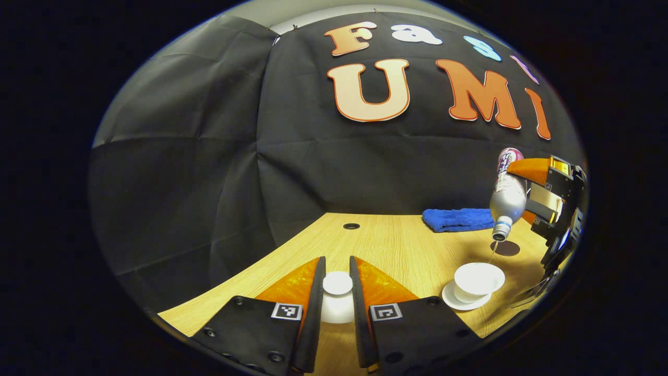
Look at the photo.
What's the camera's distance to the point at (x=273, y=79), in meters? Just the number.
0.585
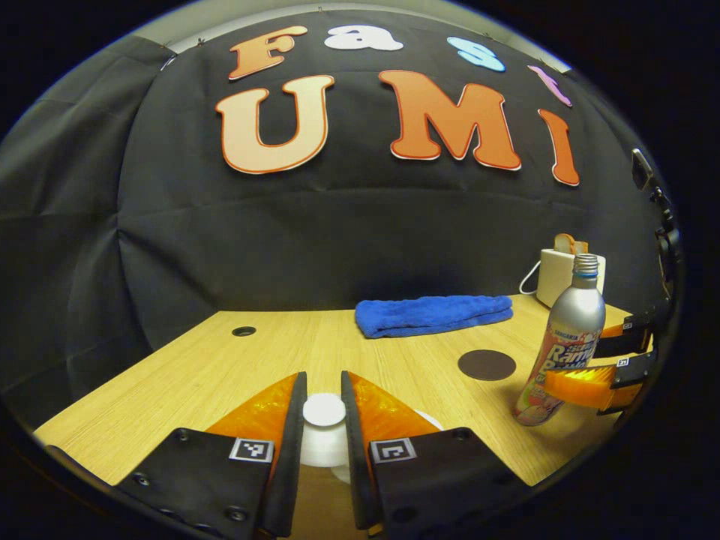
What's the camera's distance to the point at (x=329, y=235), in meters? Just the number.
0.554
